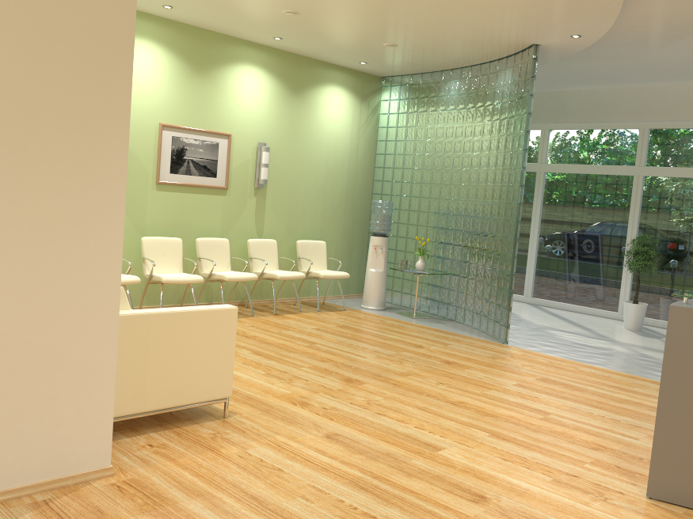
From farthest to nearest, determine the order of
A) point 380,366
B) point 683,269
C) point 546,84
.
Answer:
point 546,84 → point 683,269 → point 380,366

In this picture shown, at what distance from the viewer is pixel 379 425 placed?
4728 mm

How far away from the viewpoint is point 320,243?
976 cm

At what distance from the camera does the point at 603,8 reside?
6.15 metres

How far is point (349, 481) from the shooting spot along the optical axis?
375 centimetres

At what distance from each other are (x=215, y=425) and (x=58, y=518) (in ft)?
4.73

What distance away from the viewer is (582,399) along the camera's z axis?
5.81 m

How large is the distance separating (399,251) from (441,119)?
6.52 feet

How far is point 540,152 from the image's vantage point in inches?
457

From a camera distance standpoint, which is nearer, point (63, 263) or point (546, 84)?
point (63, 263)

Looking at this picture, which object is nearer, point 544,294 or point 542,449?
point 542,449

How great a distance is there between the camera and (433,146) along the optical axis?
9.75 metres

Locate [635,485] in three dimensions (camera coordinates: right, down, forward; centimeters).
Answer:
(166, 130, 402)

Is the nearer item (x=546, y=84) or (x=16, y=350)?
(x=16, y=350)

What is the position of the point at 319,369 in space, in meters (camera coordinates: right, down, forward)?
(-0.23, 0.96, 6.12)

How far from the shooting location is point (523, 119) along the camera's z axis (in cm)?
785

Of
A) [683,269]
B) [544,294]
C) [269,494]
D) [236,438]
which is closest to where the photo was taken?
[269,494]

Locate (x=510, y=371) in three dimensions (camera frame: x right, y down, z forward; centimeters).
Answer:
(155, 106, 663)

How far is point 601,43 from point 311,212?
4290 millimetres

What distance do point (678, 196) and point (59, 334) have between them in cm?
922

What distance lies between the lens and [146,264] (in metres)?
7.85

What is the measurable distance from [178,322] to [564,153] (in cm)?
866

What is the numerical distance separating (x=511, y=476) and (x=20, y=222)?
9.52ft
